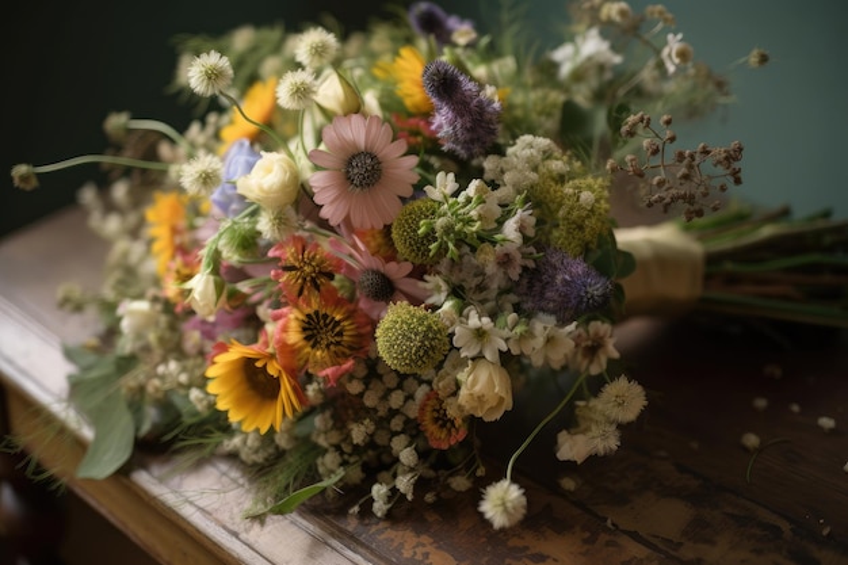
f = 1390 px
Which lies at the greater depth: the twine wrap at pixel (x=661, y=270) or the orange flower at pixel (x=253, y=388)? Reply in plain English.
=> Between the twine wrap at pixel (x=661, y=270) and the orange flower at pixel (x=253, y=388), the greater distance from the camera belongs to the twine wrap.
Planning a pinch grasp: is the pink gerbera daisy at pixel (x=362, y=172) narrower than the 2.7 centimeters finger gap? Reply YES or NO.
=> NO
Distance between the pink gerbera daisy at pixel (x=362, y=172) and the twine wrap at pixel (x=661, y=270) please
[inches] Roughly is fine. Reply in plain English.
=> Going straight from the pink gerbera daisy at pixel (x=362, y=172) to the twine wrap at pixel (x=661, y=270) covers 9 inches.
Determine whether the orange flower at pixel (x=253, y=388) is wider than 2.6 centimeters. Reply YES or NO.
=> YES
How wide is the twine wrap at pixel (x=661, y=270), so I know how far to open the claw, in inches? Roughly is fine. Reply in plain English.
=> From the image, the width of the twine wrap at pixel (x=661, y=270) is estimated at 2 inches.
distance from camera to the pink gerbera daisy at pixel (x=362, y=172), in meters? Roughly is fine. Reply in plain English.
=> The camera is separated from the pink gerbera daisy at pixel (x=362, y=172) by 0.73 meters.
